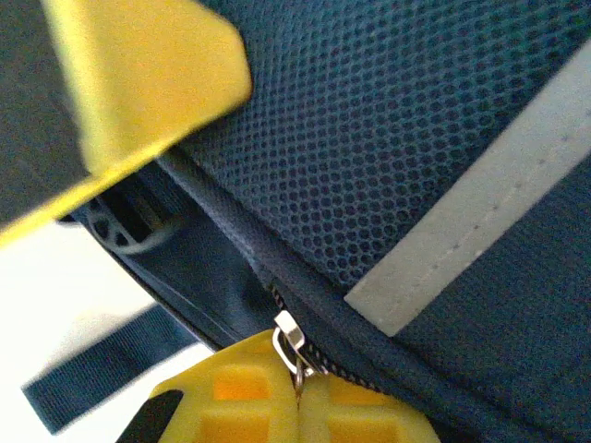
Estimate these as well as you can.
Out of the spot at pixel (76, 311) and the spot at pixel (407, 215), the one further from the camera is the spot at pixel (76, 311).
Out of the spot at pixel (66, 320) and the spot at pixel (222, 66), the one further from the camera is the spot at pixel (66, 320).
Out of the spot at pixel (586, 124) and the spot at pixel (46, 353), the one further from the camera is the spot at pixel (46, 353).
